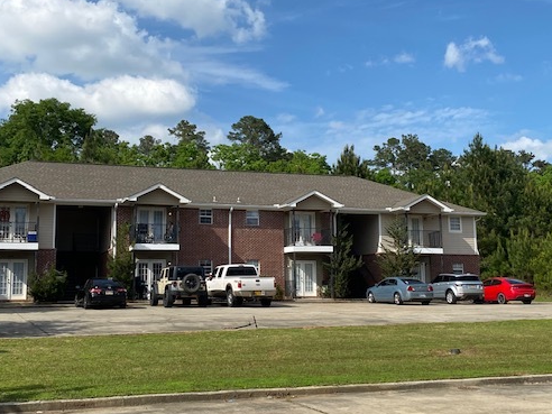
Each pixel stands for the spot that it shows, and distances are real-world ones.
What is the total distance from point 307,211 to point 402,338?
25.2m

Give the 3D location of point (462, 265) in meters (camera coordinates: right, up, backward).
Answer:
(12.10, -3.77, -46.27)

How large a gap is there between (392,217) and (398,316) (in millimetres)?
19616

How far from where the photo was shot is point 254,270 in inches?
1280

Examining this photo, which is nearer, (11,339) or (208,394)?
(208,394)

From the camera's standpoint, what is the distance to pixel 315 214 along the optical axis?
43712 mm

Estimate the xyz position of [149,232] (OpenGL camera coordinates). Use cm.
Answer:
(-706, -144, -3937)

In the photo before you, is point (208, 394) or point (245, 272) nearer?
point (208, 394)

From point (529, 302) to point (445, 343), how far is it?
21.7 meters

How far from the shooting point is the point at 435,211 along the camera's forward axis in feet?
146

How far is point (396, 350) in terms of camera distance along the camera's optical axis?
52.2 ft

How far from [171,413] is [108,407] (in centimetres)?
107

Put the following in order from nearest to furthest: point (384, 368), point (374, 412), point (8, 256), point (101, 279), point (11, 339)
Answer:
point (374, 412)
point (384, 368)
point (11, 339)
point (101, 279)
point (8, 256)

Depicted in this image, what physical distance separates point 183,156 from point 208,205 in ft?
114

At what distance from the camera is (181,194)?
41.2 metres

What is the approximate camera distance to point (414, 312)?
2812 centimetres

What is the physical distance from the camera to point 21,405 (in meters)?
9.74

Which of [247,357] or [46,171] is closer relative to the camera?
[247,357]

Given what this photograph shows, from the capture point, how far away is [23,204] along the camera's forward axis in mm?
38008

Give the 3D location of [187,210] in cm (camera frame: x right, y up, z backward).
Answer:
(-513, -20, -4105)

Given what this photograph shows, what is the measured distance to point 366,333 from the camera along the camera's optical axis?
19.0m

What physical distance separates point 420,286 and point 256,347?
20603 mm

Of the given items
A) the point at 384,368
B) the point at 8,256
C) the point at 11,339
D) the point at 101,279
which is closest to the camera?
the point at 384,368
